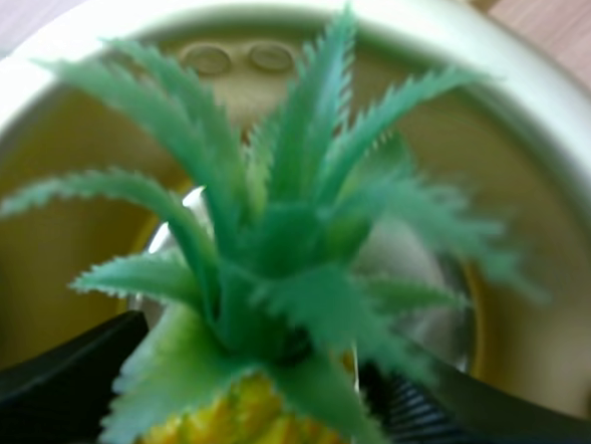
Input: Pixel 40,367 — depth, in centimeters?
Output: 7.6 centimeters
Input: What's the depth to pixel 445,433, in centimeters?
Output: 6.0 centimeters
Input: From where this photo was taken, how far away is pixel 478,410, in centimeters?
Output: 6.1 centimeters
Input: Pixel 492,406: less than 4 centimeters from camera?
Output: No
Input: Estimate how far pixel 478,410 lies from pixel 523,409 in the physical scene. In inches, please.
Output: 0.3 inches
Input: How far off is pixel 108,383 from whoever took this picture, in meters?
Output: 0.092 meters
